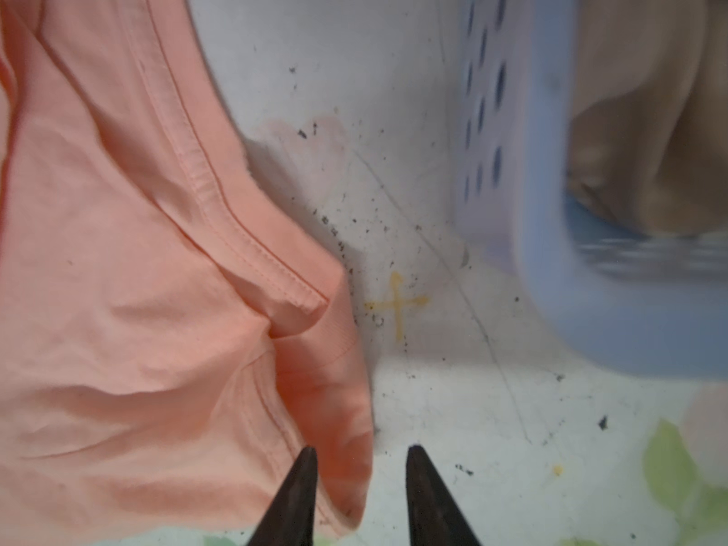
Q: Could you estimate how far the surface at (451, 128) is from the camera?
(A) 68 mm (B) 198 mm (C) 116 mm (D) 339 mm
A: (C)
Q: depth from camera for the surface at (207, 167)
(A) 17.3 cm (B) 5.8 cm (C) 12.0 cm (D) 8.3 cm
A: (C)
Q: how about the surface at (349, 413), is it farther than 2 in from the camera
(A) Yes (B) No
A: (A)
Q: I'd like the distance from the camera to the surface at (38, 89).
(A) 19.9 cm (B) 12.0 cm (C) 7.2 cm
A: (B)
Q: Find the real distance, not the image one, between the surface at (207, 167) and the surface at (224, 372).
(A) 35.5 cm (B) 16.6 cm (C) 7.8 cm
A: (C)
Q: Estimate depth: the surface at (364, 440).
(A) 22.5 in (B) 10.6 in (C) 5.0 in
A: (C)
